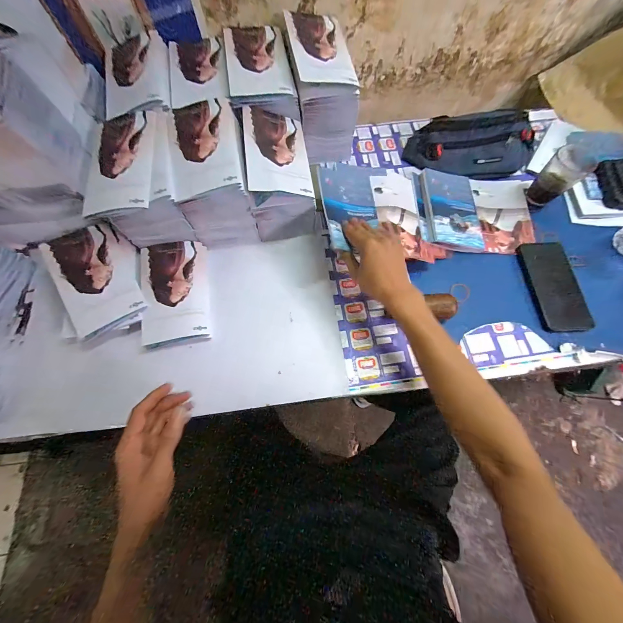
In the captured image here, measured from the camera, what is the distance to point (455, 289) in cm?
48.6

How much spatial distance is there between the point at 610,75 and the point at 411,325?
2.595 ft

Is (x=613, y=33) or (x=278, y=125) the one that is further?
(x=613, y=33)

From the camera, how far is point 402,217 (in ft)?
1.588

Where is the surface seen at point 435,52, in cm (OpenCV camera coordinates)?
(27.0, -56.6, 59.0)

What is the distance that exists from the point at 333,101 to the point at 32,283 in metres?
0.645

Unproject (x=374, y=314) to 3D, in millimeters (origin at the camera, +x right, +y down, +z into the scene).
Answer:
(108, 5, 467)

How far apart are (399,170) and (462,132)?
13.2 centimetres

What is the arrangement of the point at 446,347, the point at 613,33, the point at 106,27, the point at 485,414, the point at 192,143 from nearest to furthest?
the point at 485,414 → the point at 446,347 → the point at 192,143 → the point at 106,27 → the point at 613,33

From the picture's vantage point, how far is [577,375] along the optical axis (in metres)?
1.155

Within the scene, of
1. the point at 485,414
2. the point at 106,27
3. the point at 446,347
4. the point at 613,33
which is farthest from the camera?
the point at 613,33

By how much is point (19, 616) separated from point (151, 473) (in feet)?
4.806

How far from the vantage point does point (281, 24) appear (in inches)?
19.58

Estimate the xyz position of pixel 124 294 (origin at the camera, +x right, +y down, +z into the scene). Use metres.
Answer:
(-0.297, -0.028, 0.428)

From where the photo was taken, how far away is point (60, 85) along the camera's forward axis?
42.6 centimetres

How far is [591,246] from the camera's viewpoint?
1.726 feet

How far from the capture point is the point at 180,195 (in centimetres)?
40.5

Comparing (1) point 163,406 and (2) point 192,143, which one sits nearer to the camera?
(1) point 163,406

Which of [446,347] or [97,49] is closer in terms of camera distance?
[446,347]

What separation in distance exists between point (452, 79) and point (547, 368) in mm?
679

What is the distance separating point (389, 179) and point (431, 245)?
0.149 metres

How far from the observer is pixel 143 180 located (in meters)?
0.400

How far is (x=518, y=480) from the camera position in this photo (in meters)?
0.280
